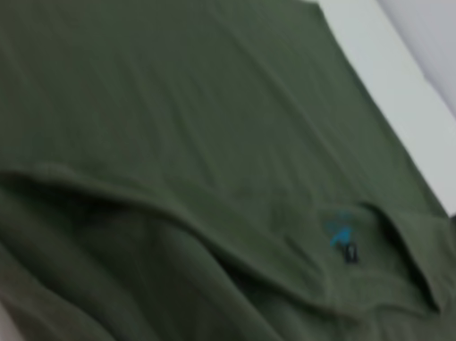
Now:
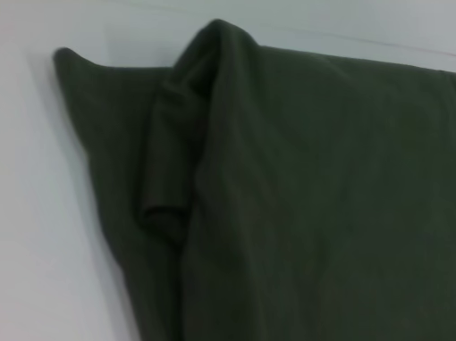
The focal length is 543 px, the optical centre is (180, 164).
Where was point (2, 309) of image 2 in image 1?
out of view
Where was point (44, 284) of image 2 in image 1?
out of view
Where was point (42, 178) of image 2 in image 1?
out of view
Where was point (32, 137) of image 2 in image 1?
out of view
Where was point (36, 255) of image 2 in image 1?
out of view
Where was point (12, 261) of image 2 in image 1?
out of view
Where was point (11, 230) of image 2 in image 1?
out of view
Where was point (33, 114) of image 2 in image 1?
out of view
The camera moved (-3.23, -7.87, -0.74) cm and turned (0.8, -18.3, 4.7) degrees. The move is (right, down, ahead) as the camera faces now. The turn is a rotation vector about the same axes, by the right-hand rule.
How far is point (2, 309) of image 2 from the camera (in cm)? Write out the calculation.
In image 1: out of view, so can't triangulate
Estimated depth ≈ 19.8 cm
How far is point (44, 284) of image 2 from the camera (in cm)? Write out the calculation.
In image 1: out of view, so can't triangulate
Estimated depth ≈ 20.9 cm
